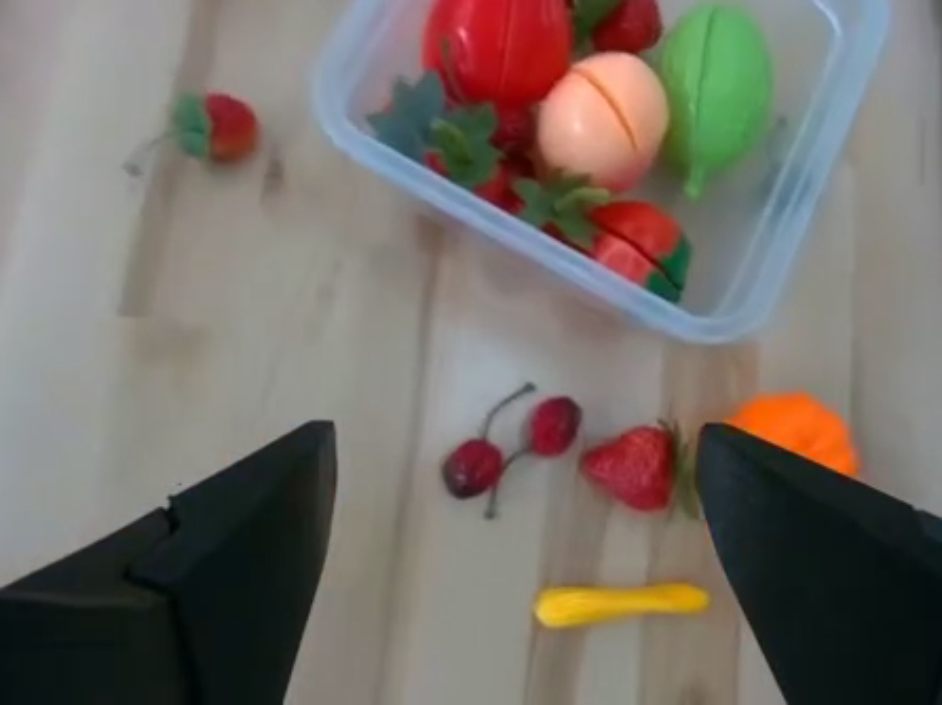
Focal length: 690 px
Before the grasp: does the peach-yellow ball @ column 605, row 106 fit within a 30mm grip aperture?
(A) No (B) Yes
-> A
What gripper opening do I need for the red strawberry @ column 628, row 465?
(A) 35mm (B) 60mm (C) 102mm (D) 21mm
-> A
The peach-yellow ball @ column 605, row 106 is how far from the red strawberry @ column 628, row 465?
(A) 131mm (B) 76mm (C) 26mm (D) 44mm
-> A
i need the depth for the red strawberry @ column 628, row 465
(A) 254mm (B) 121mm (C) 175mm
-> A
